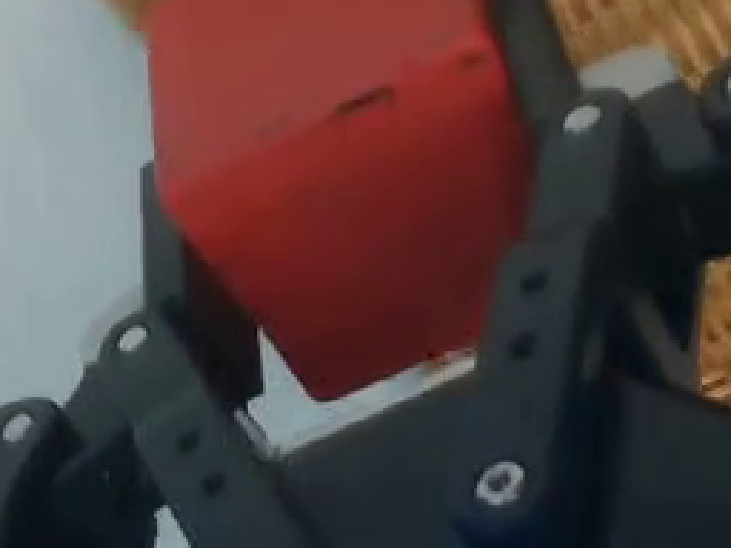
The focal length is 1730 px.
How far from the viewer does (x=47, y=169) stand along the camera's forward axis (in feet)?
1.392

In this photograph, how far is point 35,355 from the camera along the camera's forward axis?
0.459m

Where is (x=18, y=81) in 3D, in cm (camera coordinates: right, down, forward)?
(-8.2, -4.6, 40.9)

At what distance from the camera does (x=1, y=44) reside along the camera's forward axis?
0.402m

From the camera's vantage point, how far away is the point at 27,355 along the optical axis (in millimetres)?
458

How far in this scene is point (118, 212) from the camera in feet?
1.427

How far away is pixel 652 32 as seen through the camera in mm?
406

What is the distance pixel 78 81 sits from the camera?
1.348 ft

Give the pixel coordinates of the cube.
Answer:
(341, 127)

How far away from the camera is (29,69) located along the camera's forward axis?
407mm
